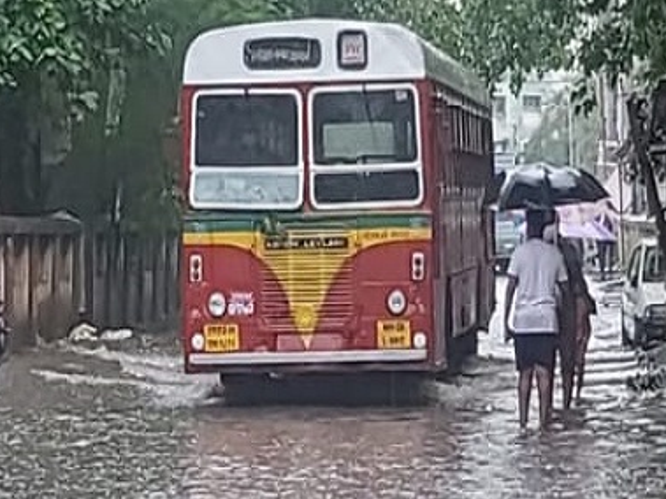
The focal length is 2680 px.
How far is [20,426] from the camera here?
22311mm

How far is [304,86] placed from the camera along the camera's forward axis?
2326 centimetres

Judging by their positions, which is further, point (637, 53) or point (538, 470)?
point (637, 53)

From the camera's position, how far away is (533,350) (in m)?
20.5

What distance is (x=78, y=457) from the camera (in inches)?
760

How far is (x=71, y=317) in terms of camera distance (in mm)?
38054

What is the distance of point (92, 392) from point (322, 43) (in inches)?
198

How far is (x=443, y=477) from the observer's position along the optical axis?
17.3 meters

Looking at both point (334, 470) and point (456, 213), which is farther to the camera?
point (456, 213)

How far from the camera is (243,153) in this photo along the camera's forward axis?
76.4ft

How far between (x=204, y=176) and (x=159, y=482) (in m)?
6.36

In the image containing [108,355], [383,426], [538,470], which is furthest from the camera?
[108,355]

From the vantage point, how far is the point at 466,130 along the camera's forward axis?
2724 centimetres

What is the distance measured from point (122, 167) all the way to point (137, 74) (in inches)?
124

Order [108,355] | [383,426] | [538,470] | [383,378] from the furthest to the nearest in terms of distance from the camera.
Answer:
1. [108,355]
2. [383,378]
3. [383,426]
4. [538,470]

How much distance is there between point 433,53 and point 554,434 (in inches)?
203

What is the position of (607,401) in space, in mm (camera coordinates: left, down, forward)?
(-2459, 1363, 23972)

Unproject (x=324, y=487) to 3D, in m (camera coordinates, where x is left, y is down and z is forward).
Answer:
(0.06, 1.50, 16.80)

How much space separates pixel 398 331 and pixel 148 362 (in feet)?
30.3

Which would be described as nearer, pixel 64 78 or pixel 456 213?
pixel 456 213

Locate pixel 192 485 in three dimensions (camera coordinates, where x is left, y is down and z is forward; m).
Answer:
(0.90, 1.51, 17.11)

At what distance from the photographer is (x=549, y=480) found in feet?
55.5

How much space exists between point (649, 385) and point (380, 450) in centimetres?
647
